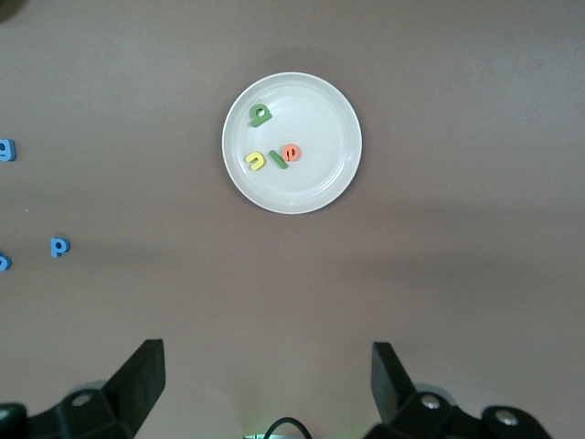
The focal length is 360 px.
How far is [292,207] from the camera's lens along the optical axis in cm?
53.2

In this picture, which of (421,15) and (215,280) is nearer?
(421,15)

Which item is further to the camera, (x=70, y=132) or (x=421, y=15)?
(x=70, y=132)

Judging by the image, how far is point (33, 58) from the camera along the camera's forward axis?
507mm

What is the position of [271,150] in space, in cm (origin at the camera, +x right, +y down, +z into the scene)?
(-3.4, -10.4, 52.5)

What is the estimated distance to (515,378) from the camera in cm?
60.9

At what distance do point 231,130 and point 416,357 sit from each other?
0.482 m

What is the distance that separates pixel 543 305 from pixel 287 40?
0.578 m

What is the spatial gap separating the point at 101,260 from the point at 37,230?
0.365 ft

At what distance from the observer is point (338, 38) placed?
48.7 centimetres

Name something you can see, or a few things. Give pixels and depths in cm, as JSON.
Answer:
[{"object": "beige plate", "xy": [319, 113], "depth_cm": 51.0}]

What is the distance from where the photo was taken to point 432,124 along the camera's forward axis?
1.678 feet

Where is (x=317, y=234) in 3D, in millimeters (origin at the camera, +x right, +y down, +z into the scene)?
(36, 21, 559)

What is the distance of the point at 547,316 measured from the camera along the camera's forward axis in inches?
22.80

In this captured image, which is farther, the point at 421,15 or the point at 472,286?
the point at 472,286

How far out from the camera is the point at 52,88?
51.6 cm

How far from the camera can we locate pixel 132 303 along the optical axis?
1.969 feet
